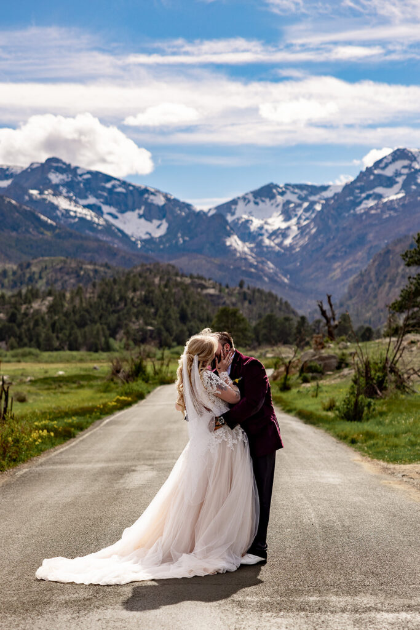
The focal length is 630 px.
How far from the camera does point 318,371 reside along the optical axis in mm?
46281

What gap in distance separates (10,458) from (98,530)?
8.45m

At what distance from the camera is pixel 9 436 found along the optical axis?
56.3 feet

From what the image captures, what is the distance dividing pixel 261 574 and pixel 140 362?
4705 centimetres

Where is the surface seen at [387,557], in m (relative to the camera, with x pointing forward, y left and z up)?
(7.15, -2.02, -2.75)

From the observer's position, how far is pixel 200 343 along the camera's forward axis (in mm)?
7363

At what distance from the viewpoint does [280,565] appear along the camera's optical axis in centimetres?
700

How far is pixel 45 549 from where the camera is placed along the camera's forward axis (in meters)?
8.04

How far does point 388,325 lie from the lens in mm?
29469

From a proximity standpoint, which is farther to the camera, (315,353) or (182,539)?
(315,353)

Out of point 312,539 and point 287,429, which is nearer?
point 312,539

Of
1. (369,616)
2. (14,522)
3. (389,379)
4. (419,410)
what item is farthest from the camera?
(389,379)

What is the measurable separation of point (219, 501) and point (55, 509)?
4.36 metres

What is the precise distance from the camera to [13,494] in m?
12.2

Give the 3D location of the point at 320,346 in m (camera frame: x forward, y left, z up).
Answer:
(54.28, -9.55, -2.68)

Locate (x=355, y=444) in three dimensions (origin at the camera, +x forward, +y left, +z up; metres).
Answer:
(18.95, -4.37, -3.90)

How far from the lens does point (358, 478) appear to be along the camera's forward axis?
1295cm

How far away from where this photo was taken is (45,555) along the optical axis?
304 inches

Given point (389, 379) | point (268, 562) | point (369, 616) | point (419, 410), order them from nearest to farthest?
point (369, 616) < point (268, 562) < point (419, 410) < point (389, 379)

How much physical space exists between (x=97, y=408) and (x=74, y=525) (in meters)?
23.2

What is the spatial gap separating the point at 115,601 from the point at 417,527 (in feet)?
14.9

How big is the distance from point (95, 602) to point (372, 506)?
219 inches

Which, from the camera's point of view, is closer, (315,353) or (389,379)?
(389,379)
